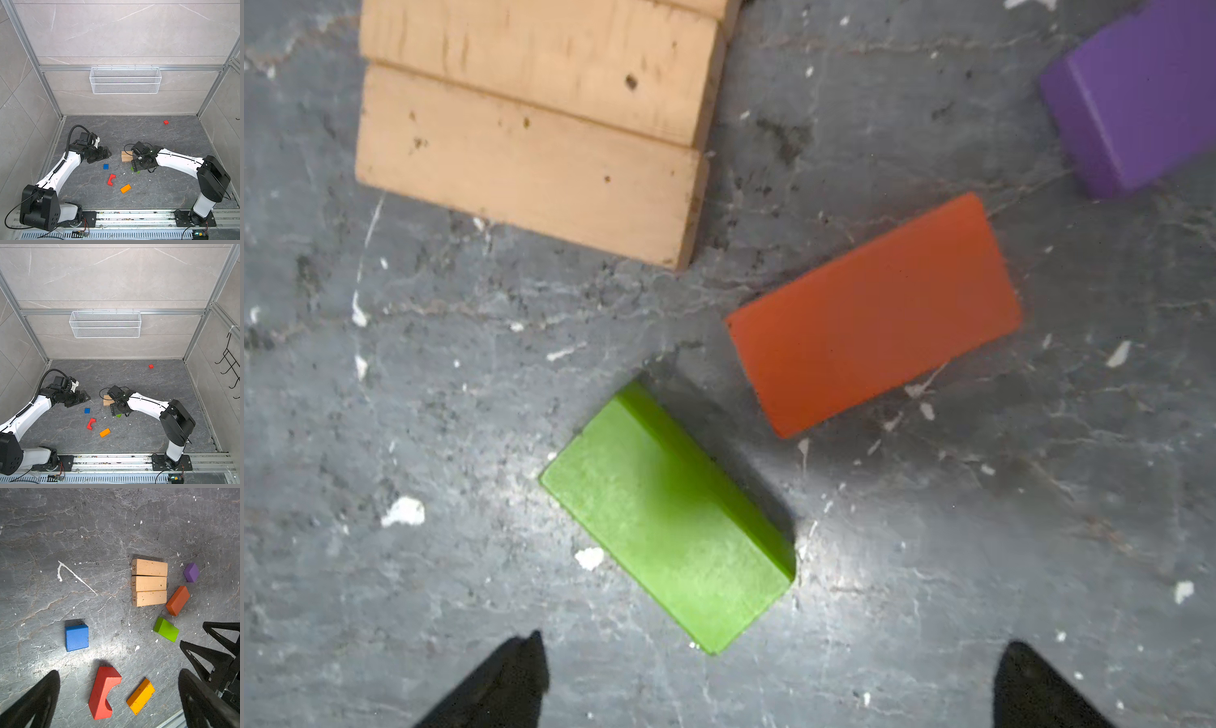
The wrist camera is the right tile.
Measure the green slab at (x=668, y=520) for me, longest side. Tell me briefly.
Maybe 5.9 cm.
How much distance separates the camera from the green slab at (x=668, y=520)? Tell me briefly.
Somewhere near 12.9 cm.
